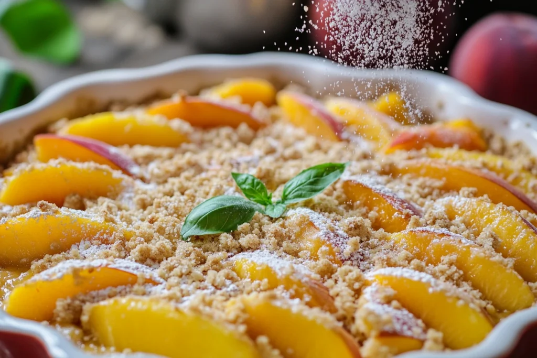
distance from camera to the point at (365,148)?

approximately 0.510 meters

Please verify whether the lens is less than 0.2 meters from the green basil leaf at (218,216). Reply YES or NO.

NO

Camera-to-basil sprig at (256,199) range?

approximately 0.448 meters

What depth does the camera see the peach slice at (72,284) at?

approximately 0.393 meters

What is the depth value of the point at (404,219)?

approximately 0.439 meters

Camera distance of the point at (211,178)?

approximately 0.475 meters

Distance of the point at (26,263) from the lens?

approximately 0.424 meters

